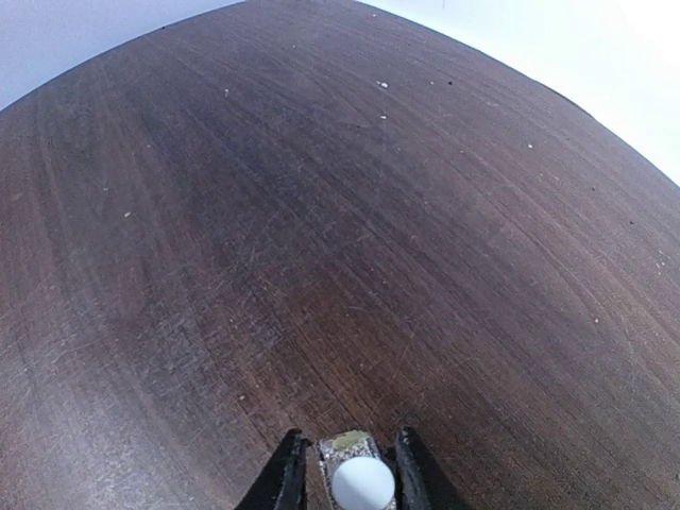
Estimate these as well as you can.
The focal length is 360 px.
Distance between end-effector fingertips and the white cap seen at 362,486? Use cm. 2.9
